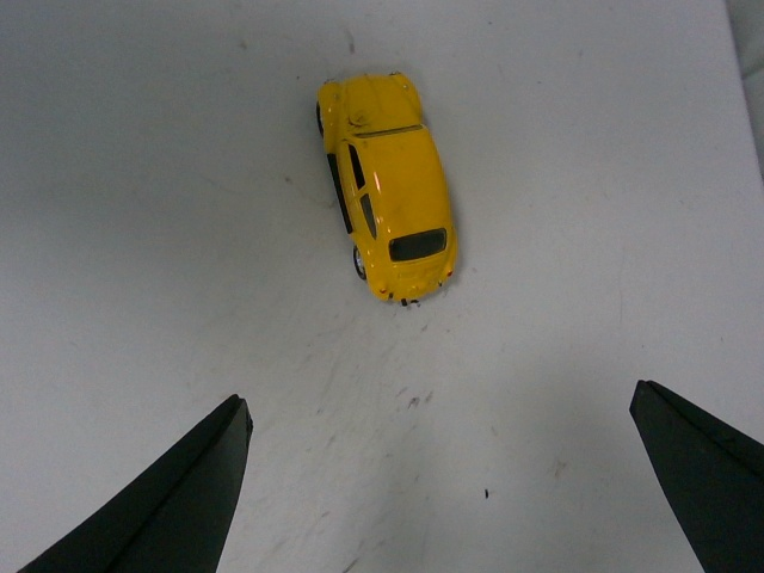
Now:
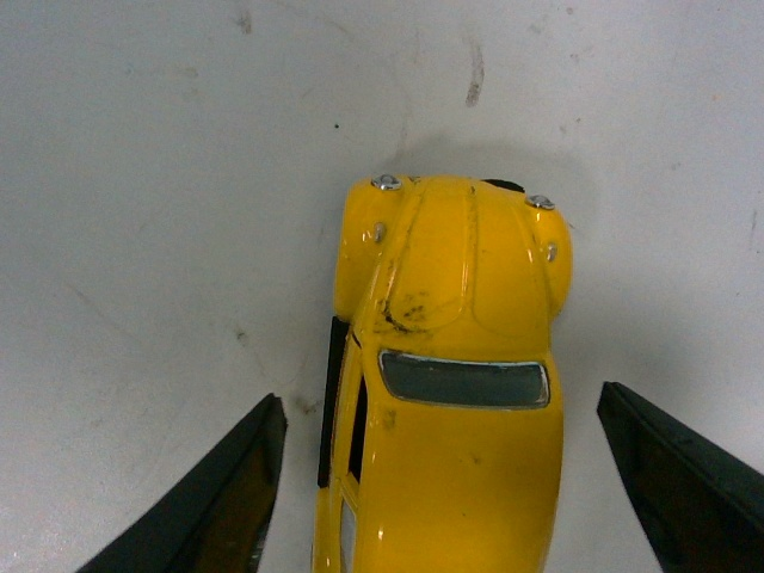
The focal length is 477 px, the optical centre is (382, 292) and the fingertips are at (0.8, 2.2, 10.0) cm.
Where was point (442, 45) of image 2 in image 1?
[331, 32]
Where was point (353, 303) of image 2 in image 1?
[335, 134]
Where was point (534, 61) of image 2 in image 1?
[373, 28]
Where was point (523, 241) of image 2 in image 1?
[393, 85]
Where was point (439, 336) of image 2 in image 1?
[373, 124]
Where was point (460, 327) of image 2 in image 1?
[380, 119]
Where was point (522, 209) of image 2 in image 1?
[388, 76]
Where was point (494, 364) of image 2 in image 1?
[399, 127]
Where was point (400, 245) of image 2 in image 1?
[345, 97]
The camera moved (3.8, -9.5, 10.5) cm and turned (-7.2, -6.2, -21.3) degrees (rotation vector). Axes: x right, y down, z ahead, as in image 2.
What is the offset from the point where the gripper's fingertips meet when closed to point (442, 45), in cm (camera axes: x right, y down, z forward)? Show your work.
Match in image 1: (331, 32)
Lens distortion: small
Without the rotation = (331, 32) rotated by (7.2, 6.2, 21.3) degrees = (498, -43)
Parallax in y = -43 - 45 = -88 px
Pixels from centre = -43 - 292 = -335 px
Depth = (focal length * move down - pixels from centre * move ahead) / parallax = (477 * (-9.5) - (-335) * 10.5) / (-88) = (-4531.5 - (-3517.5)) / (-88) = -1014 / (-88) = 11.5 cm
Right of the camera = (x - centre x) * depth / focal length = (442 - 382) * 11.5 / 477 = 1.4 cm
Down from the camera = (y - centre y) * depth / focal length = (45 - 292) * 11.5 / 477 = -6.0 cm
From the fingertips = (right, down, depth) - fingertips = (1.4, -6.0, 11.5) - (0.8, 2.2, 10.0) = (0.6, -8.2, 1.5) cm
Would the fingertips close on that exact spot? no
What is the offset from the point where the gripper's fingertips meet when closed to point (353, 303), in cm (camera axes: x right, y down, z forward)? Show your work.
Match in image 1: (335, 134)
Lens distortion: small
Without the rotation = (335, 134) rotated by (7.2, 6.2, 21.3) degrees = (460, 68)
Parallax in y = 68 - 303 = -235 px
Pixels from centre = 68 - 292 = -224 px
Depth = (focal length * move down - pixels from centre * move ahead) / parallax = (477 * (-9.5) - (-224) * 10.5) / (-235) = (-4531.5 - (-2352)) / (-235) = -2179.5 / (-235) = 9.3 cm
Right of the camera = (x - centre x) * depth / focal length = (353 - 382) * 9.3 / 477 = -0.6 cm
Down from the camera = (y - centre y) * depth / focal length = (303 - 292) * 9.3 / 477 = 0.2 cm
From the fingertips = (right, down, depth) - fingertips = (-0.6, 0.2, 9.3) - (0.8, 2.2, 10.0) = (-1.4, -2.0, -0.7) cm
Would the fingertips close on that exact spot? no
